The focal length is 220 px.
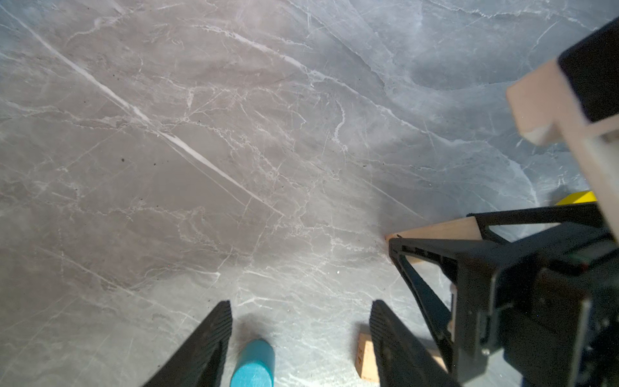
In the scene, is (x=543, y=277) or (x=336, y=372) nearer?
(x=543, y=277)

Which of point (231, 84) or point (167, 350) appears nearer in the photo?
point (167, 350)

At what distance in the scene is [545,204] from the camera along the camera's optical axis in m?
0.205

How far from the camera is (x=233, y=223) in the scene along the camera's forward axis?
188 millimetres

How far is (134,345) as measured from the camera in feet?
0.548

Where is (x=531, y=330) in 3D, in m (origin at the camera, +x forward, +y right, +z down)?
(0.087, 0.092, 0.053)

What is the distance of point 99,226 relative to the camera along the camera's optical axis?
7.17 inches

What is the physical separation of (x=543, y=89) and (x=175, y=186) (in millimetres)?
240

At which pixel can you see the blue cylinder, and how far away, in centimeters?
(253,363), 14.3 centimeters

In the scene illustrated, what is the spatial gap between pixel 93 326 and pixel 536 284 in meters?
0.273

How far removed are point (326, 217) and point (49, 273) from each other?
22.8 centimetres

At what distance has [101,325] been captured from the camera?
168 mm

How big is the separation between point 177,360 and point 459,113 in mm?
279

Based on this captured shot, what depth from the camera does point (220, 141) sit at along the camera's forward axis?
0.661 feet

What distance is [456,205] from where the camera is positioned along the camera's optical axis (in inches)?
7.90

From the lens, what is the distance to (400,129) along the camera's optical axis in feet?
0.698

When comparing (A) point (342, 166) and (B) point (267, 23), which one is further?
(B) point (267, 23)

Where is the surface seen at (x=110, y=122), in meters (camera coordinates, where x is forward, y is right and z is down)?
(0.200, -0.176, -0.058)
